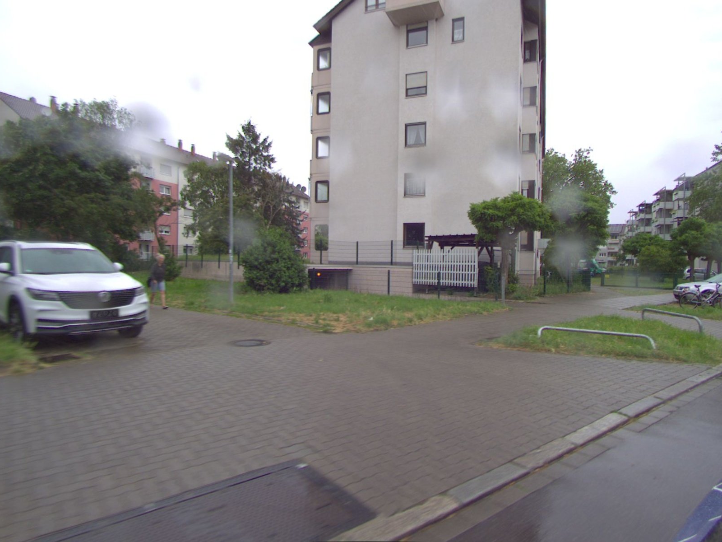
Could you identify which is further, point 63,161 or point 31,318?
point 63,161

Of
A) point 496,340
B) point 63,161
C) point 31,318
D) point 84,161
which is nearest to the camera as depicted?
point 31,318

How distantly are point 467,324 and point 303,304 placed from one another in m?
5.06

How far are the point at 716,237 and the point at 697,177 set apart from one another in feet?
132

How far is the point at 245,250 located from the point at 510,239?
1110 centimetres

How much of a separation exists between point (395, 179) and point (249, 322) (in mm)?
16934

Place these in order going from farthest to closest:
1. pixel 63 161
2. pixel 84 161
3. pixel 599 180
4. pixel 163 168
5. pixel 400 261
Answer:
pixel 599 180 > pixel 163 168 > pixel 63 161 > pixel 84 161 > pixel 400 261

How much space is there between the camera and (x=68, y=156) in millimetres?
33266

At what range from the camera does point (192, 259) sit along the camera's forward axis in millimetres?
31648

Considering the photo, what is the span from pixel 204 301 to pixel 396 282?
1023 cm

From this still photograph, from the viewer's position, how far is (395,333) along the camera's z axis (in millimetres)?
9395

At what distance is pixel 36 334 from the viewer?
6958 millimetres

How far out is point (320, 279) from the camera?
87.2 feet

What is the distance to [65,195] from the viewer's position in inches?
1245

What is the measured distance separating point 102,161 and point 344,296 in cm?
2893

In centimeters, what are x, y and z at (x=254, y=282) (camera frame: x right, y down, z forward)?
(-442, 44, 1875)

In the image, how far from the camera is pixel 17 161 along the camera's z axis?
32767 millimetres

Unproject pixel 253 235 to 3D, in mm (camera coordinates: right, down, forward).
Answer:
(-4719, -1490, 19861)

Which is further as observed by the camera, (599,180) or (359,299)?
(599,180)

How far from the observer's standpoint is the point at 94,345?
7.64m

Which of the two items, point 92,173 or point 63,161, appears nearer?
point 92,173

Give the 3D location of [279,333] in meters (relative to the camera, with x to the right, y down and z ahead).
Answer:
(-1.68, 1.24, 9.31)

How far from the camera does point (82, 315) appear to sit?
23.5ft
